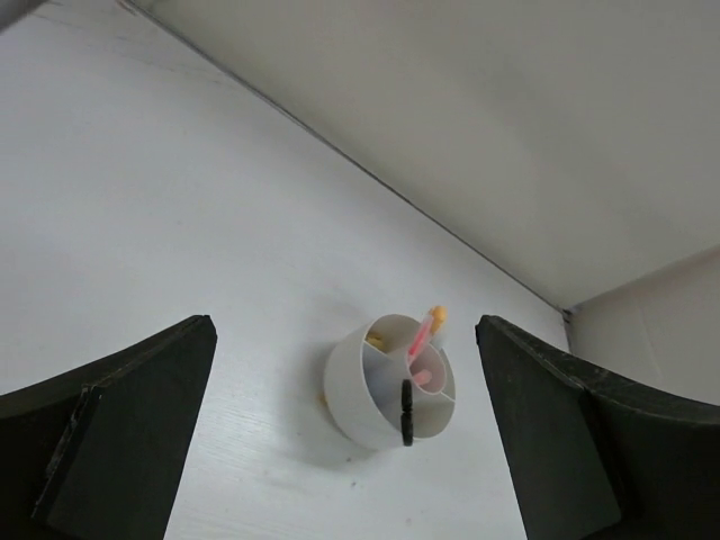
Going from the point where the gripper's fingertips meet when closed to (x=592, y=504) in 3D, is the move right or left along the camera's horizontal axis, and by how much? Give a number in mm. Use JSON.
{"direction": "right", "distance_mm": 47}

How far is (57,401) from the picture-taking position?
0.254ft

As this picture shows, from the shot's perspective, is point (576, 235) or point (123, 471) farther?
point (576, 235)

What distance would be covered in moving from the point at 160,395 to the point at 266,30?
67.3cm

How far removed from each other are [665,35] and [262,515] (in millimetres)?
763

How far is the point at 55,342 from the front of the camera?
1.236ft

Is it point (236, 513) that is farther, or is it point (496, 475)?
point (496, 475)

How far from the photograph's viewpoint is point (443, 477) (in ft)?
1.925

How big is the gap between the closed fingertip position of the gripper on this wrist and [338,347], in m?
0.374

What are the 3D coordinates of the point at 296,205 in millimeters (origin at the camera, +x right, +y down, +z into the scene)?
(-97, -104, 643)

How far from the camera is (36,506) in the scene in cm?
7.1

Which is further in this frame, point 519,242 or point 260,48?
point 519,242

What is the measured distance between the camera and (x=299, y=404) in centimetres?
50.0

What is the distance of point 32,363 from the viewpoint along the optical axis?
0.360m

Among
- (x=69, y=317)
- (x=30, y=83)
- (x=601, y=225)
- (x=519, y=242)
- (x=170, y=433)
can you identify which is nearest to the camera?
(x=170, y=433)

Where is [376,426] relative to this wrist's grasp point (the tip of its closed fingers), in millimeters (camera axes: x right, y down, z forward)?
(20, 141, 309)

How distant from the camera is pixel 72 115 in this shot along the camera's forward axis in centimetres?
48.1

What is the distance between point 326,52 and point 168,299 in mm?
440

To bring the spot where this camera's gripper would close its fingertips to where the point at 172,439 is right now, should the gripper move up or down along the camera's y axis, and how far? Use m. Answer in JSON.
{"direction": "down", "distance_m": 0.027}

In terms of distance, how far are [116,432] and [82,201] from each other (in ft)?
1.440

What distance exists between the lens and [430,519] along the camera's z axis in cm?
54.3

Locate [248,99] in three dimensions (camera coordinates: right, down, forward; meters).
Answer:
(-0.179, -0.274, 0.680)

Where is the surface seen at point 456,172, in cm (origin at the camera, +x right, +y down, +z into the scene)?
(16.9, -18.8, 79.8)

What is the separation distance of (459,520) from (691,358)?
0.602 m

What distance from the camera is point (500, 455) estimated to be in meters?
0.681

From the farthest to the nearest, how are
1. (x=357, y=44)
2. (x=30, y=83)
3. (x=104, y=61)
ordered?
(x=357, y=44)
(x=104, y=61)
(x=30, y=83)

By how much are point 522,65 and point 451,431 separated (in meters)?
0.542
